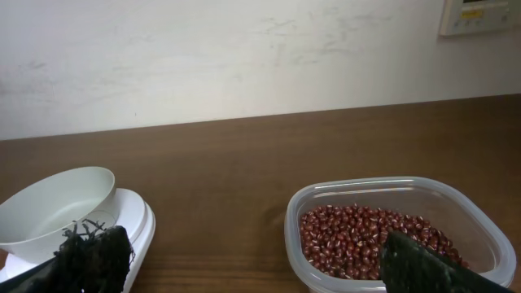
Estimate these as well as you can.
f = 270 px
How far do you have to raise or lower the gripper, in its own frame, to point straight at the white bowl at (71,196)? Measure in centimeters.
Down by 12.5 cm
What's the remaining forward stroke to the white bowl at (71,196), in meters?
Approx. 0.201 m
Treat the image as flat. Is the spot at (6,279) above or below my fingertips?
Below
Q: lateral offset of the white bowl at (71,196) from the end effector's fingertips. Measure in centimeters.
Left by 23.8 cm
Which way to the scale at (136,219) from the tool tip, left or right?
Left
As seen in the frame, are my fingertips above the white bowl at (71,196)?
No
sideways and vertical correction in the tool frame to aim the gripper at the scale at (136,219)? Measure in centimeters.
Left by 14.6 cm; down by 13.7 cm
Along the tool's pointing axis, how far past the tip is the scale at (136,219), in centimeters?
Approx. 17.4 cm
